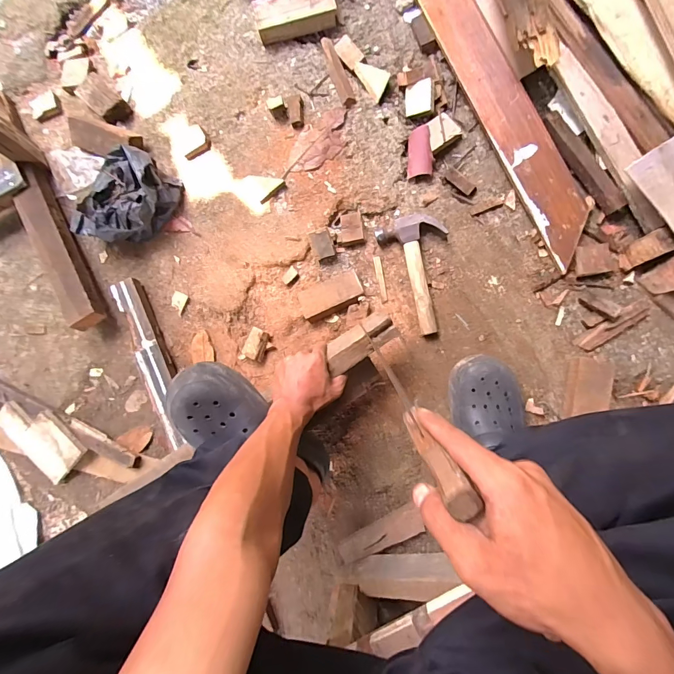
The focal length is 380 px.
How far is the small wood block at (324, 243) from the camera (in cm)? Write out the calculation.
Edges: (317, 230), (326, 260)
Real size ≈ 5.9 cm
Apparent size = √((326 − 317)² + (260 − 230)²) = 31 px
Depth = focal length × real size / apparent size = 380 × 5.9 / 31 = 72.3 cm
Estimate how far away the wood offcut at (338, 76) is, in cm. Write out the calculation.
Edges: (322, 37), (351, 105)
Real size ≈ 14.3 cm
Apparent size = √((351 − 322)² + (105 − 37)²) = 74 px
Depth = focal length × real size / apparent size = 380 × 14.3 / 74 = 73.4 cm
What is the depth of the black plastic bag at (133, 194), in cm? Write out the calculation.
Edges: (147, 153), (96, 238)
Real size ≈ 19.0 cm
Apparent size = √((147 − 96)² + (238 − 153)²) = 99 px
Depth = focal length × real size / apparent size = 380 × 19.0 / 99 = 72.9 cm
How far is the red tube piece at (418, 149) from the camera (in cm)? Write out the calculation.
Edges: (421, 125), (419, 176)
Real size ≈ 9.8 cm
Apparent size = √((421 − 419)² + (176 − 125)²) = 51 px
Depth = focal length × real size / apparent size = 380 × 9.8 / 51 = 73.0 cm
